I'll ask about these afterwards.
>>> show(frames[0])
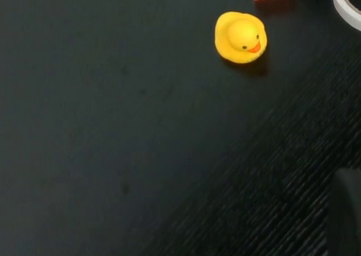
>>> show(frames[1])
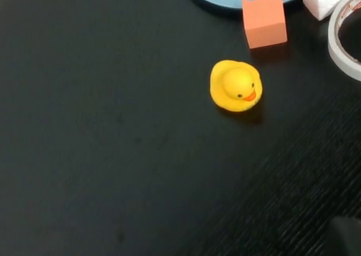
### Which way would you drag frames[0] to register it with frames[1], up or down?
down

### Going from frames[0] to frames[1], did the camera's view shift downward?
no

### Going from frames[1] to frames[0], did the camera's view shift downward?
yes

